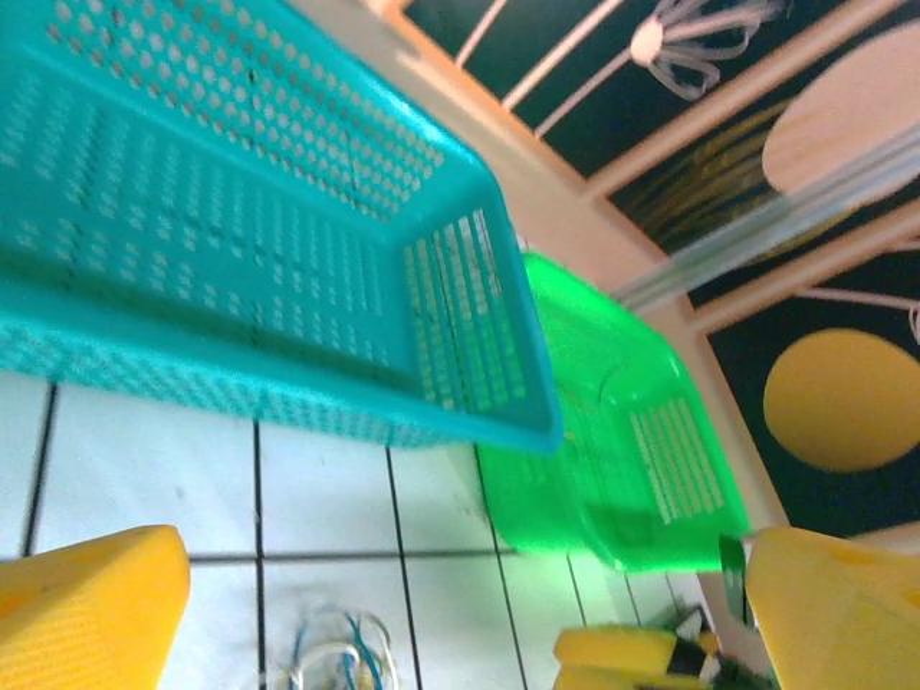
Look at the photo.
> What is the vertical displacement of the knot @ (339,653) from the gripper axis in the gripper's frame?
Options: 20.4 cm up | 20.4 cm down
20.4 cm down
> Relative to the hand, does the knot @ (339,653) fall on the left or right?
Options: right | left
left
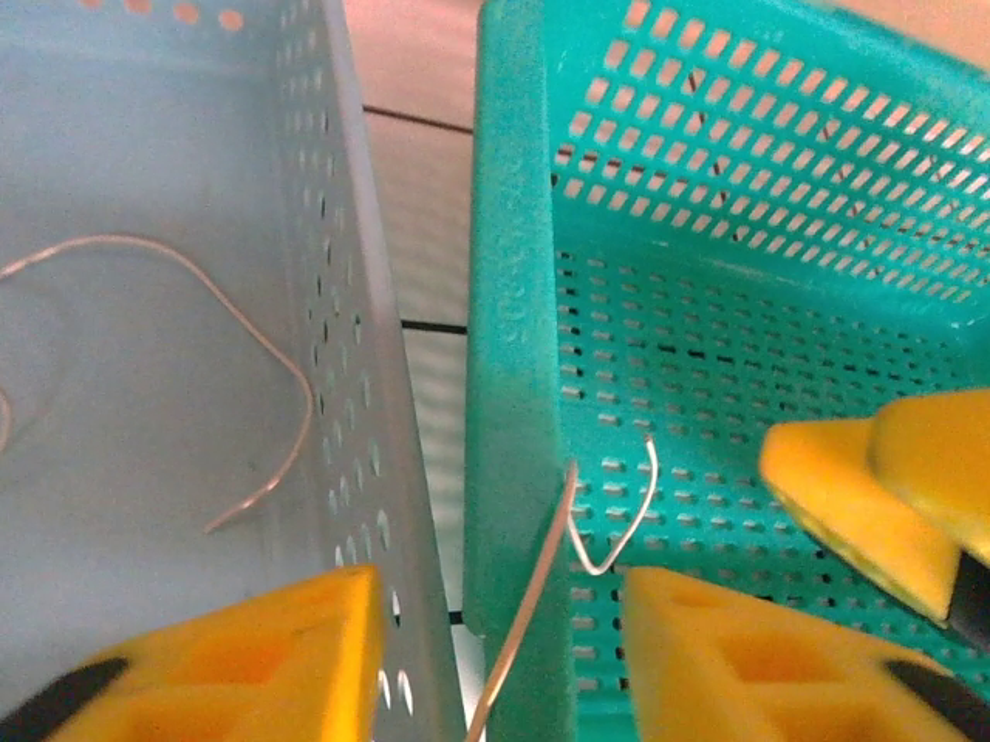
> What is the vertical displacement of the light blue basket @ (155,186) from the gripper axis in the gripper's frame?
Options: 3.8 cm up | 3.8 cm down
3.8 cm up
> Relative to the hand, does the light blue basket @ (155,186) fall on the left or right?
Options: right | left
left
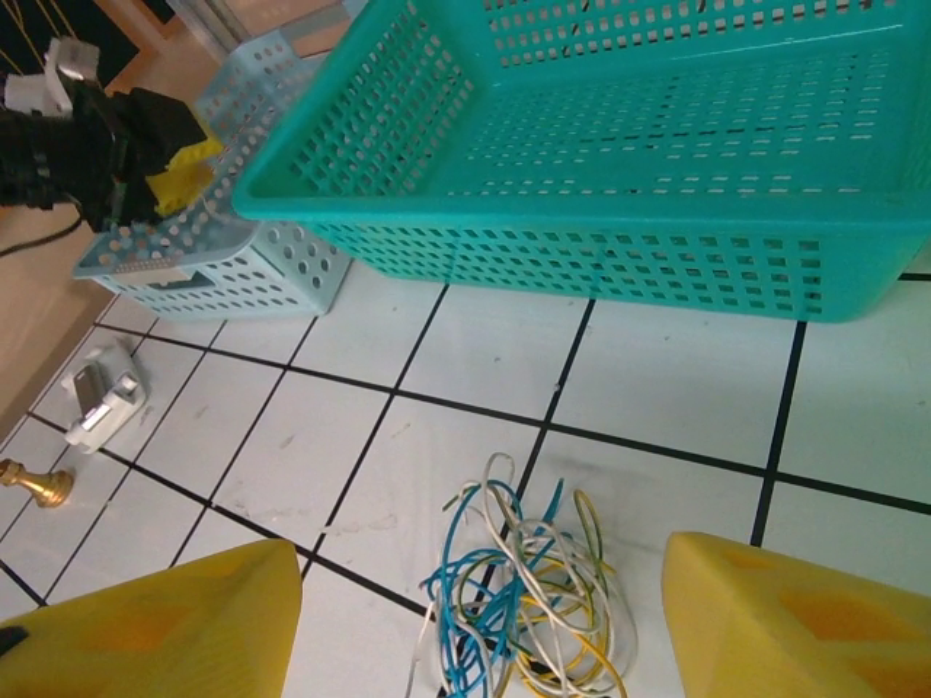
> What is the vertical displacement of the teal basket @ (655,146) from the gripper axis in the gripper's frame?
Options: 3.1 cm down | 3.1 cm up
3.1 cm up
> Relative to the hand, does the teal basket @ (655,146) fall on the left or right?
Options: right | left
right
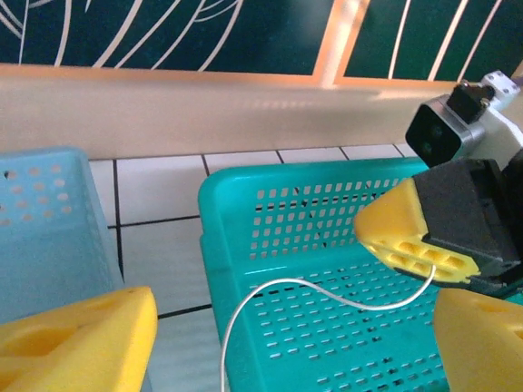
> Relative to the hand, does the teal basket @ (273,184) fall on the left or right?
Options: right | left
left
